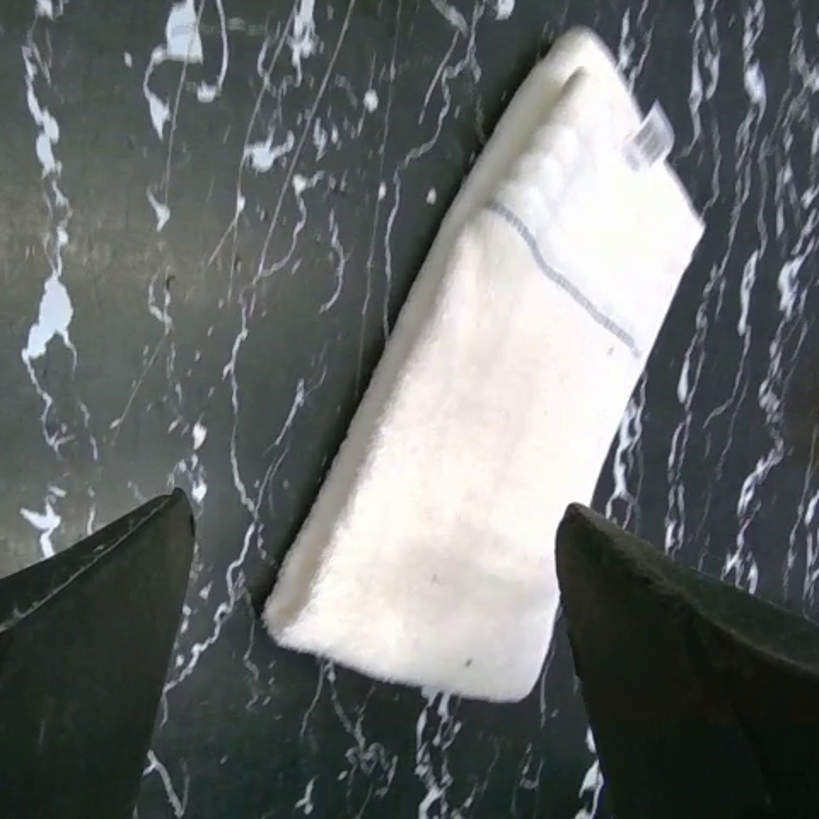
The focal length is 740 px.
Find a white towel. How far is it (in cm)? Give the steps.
Position in the image: (415, 596)
Edge pixels: (387, 680), (618, 78)
Apparent span = √((618 - 387)² + (680 - 78)²) = 645 px
Actual span ≈ 30.8 cm
Depth = focal length × actual span / apparent span = 740 × 30.8 / 645 = 35.3 cm
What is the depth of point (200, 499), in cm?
28.8
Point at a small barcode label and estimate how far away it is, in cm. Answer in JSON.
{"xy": [650, 140], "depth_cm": 38.3}
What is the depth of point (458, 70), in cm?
32.4
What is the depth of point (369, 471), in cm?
30.7
